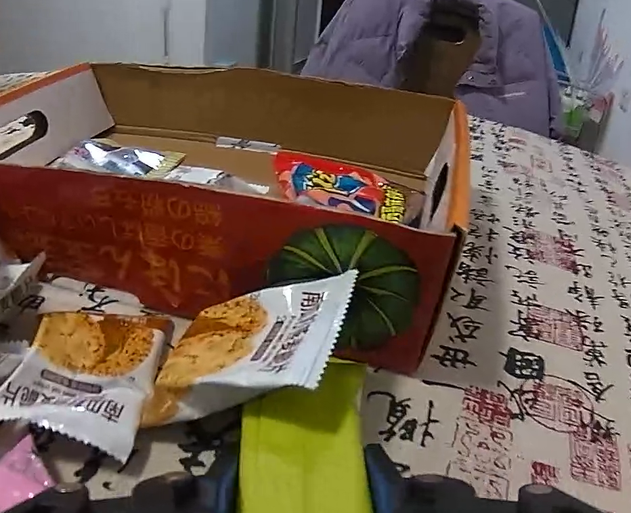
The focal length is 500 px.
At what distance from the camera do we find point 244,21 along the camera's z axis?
3129 millimetres

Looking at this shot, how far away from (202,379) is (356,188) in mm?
183

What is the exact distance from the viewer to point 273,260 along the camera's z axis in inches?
7.65

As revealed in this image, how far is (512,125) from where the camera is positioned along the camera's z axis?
3.456 feet

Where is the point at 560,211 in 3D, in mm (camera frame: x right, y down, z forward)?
(206, -44, 391)

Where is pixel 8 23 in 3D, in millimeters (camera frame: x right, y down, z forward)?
(-2082, -1725, 2771)

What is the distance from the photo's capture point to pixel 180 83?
40.8cm

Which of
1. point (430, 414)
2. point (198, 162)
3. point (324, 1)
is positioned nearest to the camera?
point (430, 414)

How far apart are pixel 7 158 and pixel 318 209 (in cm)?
28.6

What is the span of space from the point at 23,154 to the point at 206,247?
0.809 feet

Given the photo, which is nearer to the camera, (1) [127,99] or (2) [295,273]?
(2) [295,273]

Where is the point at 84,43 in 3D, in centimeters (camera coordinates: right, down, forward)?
(-142.8, -140.7, 277.3)

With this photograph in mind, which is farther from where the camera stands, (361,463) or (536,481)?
(536,481)

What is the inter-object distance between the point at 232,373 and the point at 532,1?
3090 mm

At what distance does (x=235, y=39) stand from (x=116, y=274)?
3.197 m

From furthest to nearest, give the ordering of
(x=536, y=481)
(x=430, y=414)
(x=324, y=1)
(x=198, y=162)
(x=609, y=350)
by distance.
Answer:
(x=324, y=1)
(x=198, y=162)
(x=609, y=350)
(x=430, y=414)
(x=536, y=481)

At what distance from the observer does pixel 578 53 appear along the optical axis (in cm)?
226.4

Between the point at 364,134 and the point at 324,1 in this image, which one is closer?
the point at 364,134

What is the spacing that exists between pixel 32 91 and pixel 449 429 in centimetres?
38.4

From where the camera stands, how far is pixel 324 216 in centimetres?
17.8

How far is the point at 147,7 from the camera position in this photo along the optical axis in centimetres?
259.2

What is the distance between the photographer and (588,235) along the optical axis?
14.25 inches

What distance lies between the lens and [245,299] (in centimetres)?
18.2
